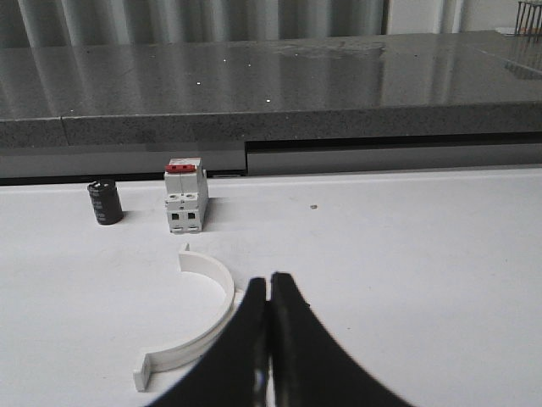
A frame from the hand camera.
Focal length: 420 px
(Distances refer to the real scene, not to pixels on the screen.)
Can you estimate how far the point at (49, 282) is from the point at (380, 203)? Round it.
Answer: Approx. 37 centimetres
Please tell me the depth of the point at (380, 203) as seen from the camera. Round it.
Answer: Approx. 51 centimetres
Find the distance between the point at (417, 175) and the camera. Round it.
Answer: Approx. 57 centimetres
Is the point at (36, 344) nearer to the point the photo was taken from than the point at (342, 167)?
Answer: Yep
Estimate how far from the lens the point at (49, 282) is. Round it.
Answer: Approx. 40 centimetres
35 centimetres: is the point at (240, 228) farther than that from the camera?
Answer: Yep
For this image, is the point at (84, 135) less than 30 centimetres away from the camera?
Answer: Nope
